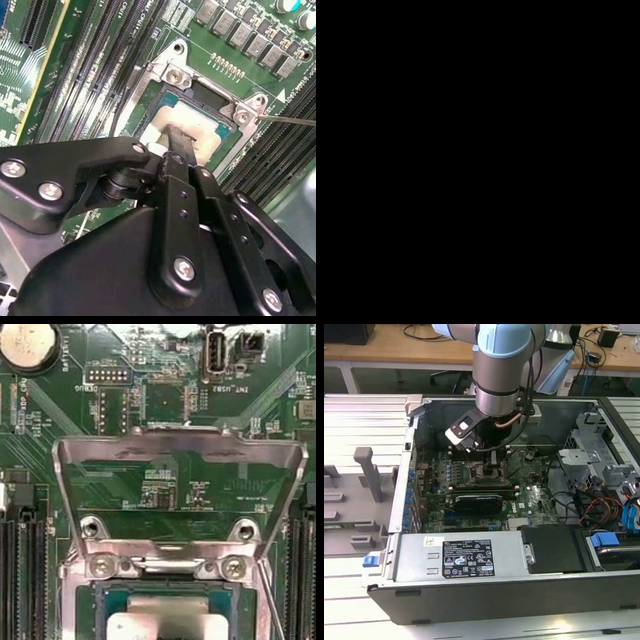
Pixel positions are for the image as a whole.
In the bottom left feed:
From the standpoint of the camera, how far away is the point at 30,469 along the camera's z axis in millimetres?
165

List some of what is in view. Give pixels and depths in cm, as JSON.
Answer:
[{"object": "socket", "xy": [99, 631], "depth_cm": 16.2}, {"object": "pale silver square cpu", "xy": [135, 634], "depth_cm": 15.8}]

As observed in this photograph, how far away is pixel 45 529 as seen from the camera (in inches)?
6.45

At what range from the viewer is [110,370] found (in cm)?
16.4

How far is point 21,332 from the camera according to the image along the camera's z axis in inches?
6.20

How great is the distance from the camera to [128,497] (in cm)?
16.5

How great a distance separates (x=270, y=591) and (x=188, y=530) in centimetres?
3.7

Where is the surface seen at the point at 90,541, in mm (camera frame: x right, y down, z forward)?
(-24, 21, 164)

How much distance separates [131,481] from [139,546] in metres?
0.02

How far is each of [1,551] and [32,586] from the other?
1.7 centimetres

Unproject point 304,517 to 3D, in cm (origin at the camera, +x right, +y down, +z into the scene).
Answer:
(5.3, 1.3, 16.4)

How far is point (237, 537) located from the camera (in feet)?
0.54

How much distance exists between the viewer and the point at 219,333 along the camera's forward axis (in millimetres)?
151

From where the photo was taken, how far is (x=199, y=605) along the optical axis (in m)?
0.16
